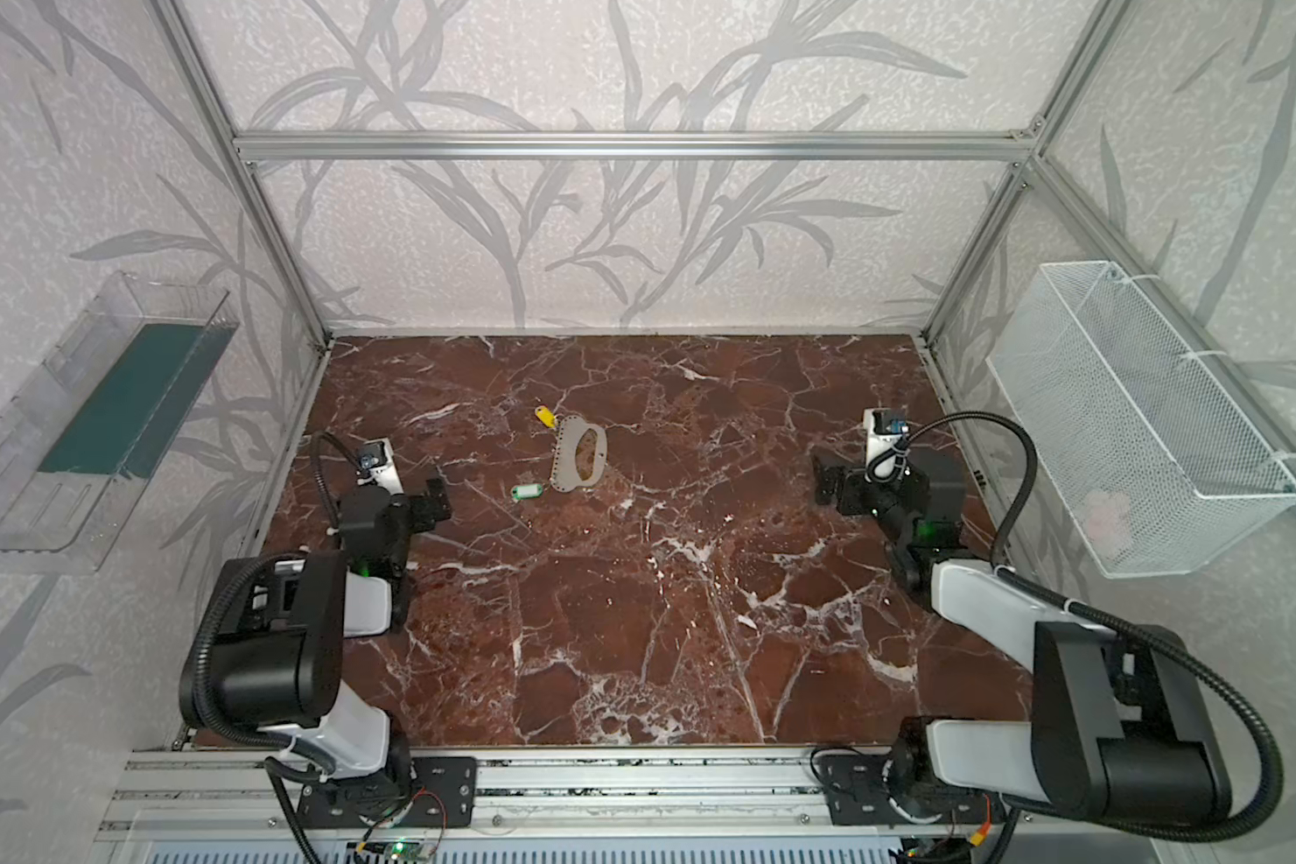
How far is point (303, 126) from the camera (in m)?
0.954
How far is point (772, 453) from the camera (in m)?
1.071
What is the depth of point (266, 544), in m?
0.966
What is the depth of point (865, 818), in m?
0.737
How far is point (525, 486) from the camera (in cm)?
102.8
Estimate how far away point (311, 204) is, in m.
1.057
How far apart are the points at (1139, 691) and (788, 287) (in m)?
0.852
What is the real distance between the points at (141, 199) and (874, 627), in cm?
110.9
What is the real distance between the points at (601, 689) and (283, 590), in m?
0.456
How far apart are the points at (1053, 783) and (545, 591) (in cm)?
61.1
